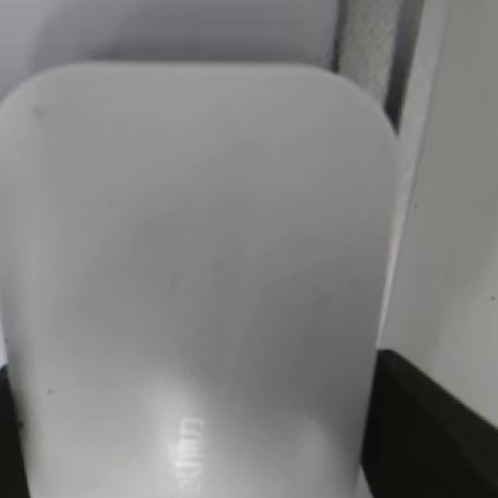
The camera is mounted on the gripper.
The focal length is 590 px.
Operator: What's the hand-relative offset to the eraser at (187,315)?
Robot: left 0.3 centimeters; up 2.7 centimeters; back 1.6 centimeters
